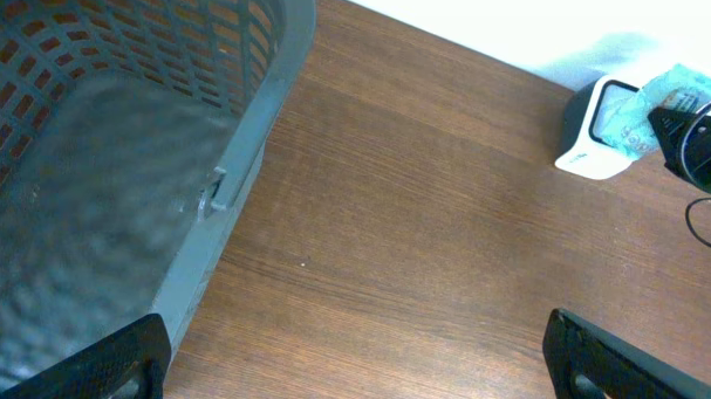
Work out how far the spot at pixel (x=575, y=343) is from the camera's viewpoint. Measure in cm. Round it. 8
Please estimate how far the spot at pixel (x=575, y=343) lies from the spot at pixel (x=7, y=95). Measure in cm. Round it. 51
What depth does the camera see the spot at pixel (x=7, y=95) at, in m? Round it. 0.38
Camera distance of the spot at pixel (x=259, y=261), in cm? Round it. 47
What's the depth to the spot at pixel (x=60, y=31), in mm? 382
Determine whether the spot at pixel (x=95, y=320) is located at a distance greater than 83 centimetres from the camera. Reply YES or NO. NO.
